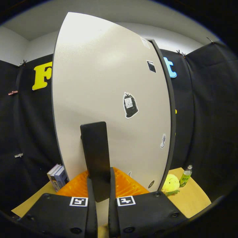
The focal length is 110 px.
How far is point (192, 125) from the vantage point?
946mm

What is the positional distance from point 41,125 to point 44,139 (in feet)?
0.516

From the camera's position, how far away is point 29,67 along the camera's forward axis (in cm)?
72.0

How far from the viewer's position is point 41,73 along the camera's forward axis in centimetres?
75.6

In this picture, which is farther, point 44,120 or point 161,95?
point 44,120

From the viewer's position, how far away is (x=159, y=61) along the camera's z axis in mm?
331

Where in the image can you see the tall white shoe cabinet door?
[106,99]

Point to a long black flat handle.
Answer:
(95,155)

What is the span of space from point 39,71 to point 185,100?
146.3 centimetres

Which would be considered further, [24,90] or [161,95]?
[24,90]

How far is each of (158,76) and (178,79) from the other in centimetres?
82.0

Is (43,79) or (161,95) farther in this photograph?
(43,79)

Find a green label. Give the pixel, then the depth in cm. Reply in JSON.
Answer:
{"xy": [186, 177], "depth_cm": 49.4}

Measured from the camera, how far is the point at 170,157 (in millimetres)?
364

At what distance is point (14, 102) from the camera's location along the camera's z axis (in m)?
0.692

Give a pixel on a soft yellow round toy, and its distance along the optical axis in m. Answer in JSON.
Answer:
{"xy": [170, 184], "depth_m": 0.501}

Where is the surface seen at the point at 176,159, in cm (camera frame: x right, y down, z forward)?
(63.0, 47.1, 96.6)

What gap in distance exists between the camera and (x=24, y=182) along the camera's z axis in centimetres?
63.4

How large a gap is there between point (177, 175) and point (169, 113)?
68.6cm

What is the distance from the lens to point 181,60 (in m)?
0.907

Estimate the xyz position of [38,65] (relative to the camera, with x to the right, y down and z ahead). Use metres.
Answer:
(-0.780, -0.657, 0.738)
